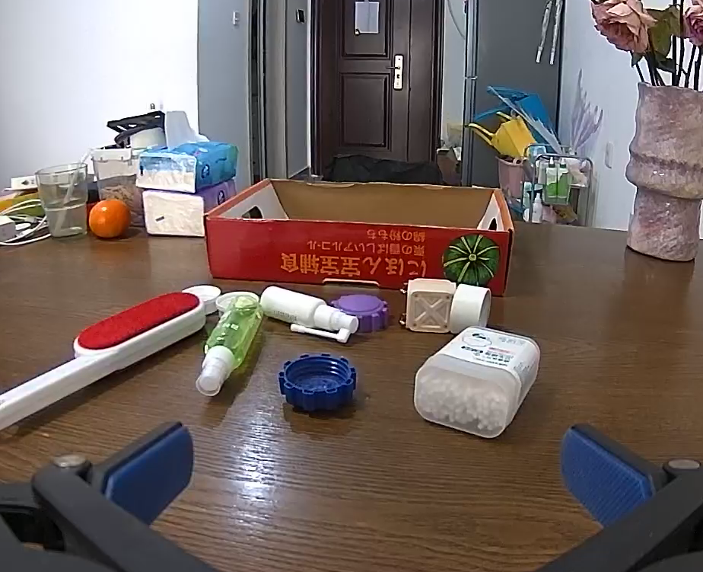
Out of the blue cap located at (318, 381) and the spot at (170, 127), which is closer in?
blue cap located at (318, 381)
Out of the spot at (259, 139) and the spot at (491, 113), which is closer in?
spot at (491, 113)
Out of the spot at (601, 564) and the spot at (499, 120), which is closer in?
spot at (601, 564)
